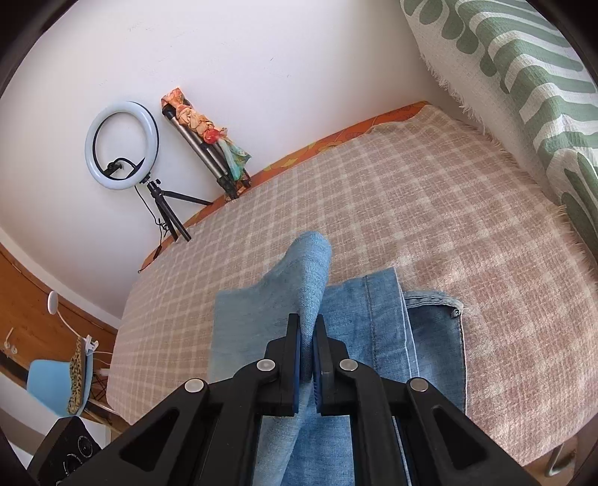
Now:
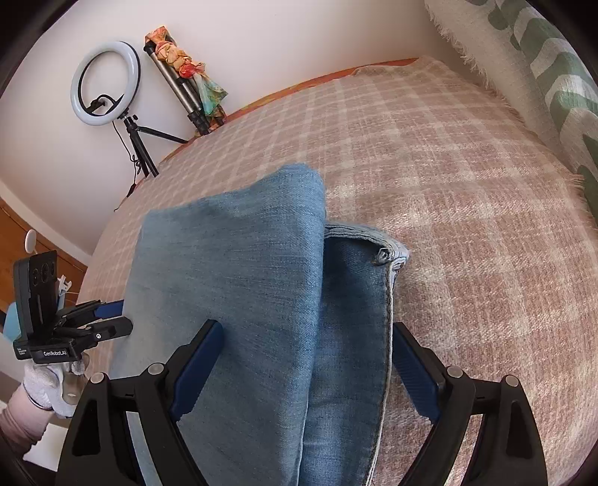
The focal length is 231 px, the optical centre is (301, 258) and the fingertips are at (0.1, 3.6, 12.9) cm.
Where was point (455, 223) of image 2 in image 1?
[481, 273]
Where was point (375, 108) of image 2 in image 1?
[403, 175]
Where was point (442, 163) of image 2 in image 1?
[466, 225]
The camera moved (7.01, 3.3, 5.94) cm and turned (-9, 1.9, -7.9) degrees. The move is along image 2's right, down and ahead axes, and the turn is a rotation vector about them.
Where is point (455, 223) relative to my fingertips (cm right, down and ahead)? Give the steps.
Same point in image 1: (481, 273)
Lens distortion: too large to triangulate
Estimated depth ~ 12.2 cm
Right of the camera ~ 9.8 cm
Down from the camera ~ -2.3 cm
Offset = (right, down, depth) - fingertips = (9.8, -2.3, 12.2) - (0.1, 3.6, 12.9) = (9.7, -5.9, -0.7) cm
If I closed now, would that point be between the fingertips? no
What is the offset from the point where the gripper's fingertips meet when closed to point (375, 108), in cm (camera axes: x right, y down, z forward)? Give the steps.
Same point in image 1: (403, 175)
Lens distortion: too large to triangulate
Estimated depth ~ 22.2 cm
Right of the camera ~ 8.9 cm
Down from the camera ~ -17.9 cm
Offset = (right, down, depth) - fingertips = (8.9, -17.9, 22.2) - (0.1, 3.6, 12.9) = (8.8, -21.5, 9.3) cm
If I closed now, would that point be between the fingertips? no
